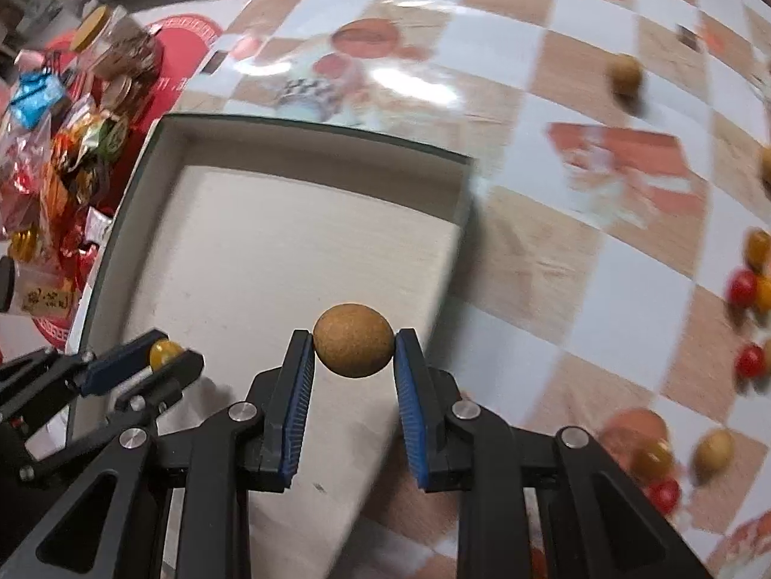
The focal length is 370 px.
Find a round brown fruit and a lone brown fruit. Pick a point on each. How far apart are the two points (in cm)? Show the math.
Round brown fruit: at (353, 341), depth ≈ 10.7 cm
Lone brown fruit: at (625, 76), depth ≈ 14.9 cm
Gap across the image ≈ 20.0 cm
Depth gap = 14.9 − 10.7 = 4.2 cm
Distance = √(gap across the image² + depth gap²) = √(20.0² + 4.2²) = 20.4 cm
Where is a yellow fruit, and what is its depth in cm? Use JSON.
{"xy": [165, 353], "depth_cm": 16.8}
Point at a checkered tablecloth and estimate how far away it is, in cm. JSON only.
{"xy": [570, 39], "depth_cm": 18.1}
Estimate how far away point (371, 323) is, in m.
0.110
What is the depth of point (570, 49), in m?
0.180
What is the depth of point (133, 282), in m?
0.232
